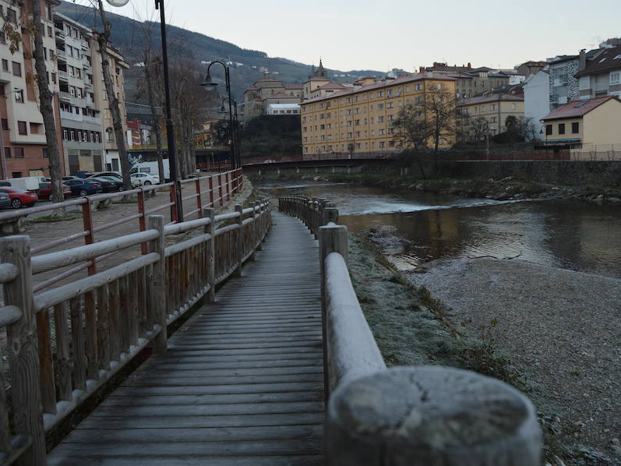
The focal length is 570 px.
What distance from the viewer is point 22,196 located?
90.0 ft

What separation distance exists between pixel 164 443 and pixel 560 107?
61718mm

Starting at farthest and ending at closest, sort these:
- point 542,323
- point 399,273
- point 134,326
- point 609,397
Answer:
point 399,273, point 542,323, point 609,397, point 134,326

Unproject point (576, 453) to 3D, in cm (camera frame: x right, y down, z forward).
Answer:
(332, 275, 707)

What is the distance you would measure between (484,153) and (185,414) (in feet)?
195

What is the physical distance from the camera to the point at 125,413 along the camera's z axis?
4.18m

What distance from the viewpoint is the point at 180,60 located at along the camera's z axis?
148 ft

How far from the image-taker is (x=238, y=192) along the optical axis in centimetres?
2961

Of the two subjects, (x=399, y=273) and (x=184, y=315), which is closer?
(x=184, y=315)

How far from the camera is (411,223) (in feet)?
114

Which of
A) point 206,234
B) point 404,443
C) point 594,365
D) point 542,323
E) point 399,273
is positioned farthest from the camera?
point 399,273

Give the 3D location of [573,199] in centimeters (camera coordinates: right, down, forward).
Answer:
(1869, -235, 4031)

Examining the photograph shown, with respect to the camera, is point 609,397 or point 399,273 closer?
point 609,397

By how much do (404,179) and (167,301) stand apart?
5703 cm

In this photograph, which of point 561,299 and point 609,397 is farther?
point 561,299

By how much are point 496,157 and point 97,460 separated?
5523 centimetres

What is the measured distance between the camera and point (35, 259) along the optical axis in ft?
11.2

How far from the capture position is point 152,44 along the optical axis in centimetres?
3842

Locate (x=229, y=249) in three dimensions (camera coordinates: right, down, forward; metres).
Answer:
(-1.36, 0.28, 9.53)

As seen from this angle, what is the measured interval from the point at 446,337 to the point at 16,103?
45.5m

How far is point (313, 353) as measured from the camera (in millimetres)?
5586

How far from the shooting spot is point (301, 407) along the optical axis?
13.7 feet

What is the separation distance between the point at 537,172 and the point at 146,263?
48.3 meters
